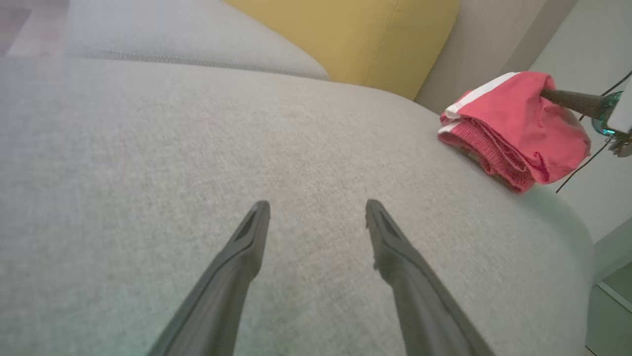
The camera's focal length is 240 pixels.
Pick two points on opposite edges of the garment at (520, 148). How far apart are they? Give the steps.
Real size ~ 15.1 cm
Opposite edges: (481, 86), (542, 184)
Size in pixels = sqrt((542 - 481)**2 + (184 - 86)**2) = 115 px
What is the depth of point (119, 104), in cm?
16.8
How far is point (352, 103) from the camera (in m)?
0.346
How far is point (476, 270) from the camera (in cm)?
17.2
